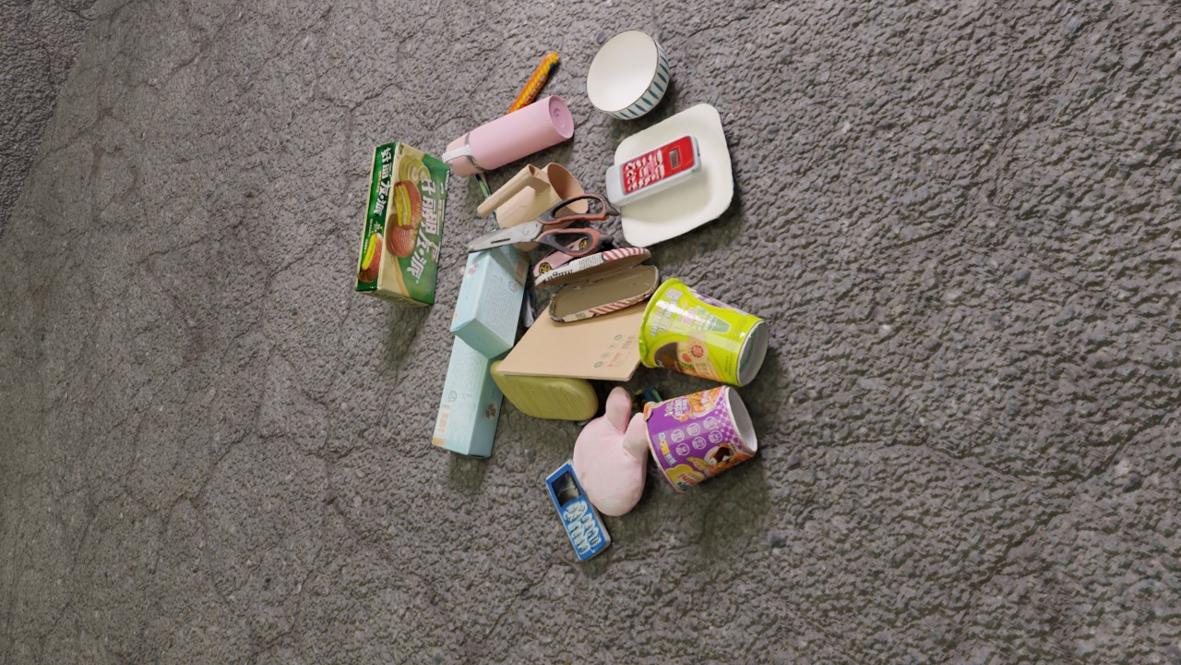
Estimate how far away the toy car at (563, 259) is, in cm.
115.1
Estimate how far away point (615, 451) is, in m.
1.005
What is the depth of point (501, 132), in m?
1.214
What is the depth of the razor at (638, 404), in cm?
108.1
